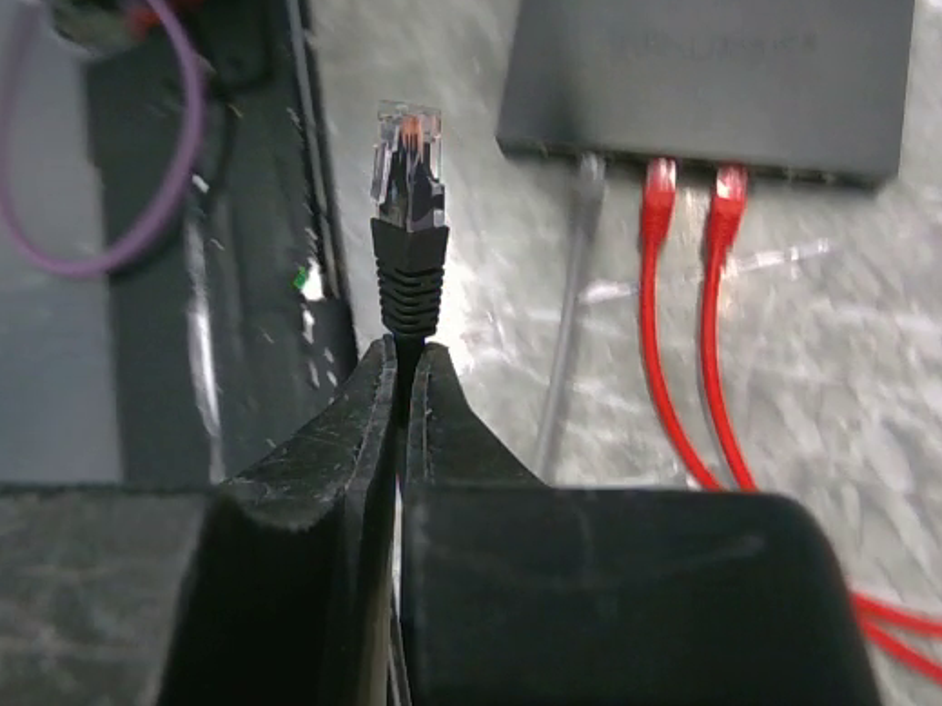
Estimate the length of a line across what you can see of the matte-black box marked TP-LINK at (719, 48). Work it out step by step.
Actual size ≈ 15.6 cm
Edge pixels: (515, 31), (906, 65)
Size in pixels = √((906 - 515)² + (65 - 31)²) = 392 px
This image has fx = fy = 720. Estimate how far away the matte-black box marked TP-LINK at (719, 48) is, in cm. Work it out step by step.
Distance from the camera = focal length · actual size / size in pixels = 720 · 15.6 / 392 = 28.7 cm
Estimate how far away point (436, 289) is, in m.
0.132
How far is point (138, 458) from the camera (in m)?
0.351
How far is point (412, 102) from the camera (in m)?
0.355
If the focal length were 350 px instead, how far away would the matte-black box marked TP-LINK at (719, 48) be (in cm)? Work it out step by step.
Distance from the camera = focal length · actual size / size in pixels = 350 · 15.6 / 392 = 13.9 cm
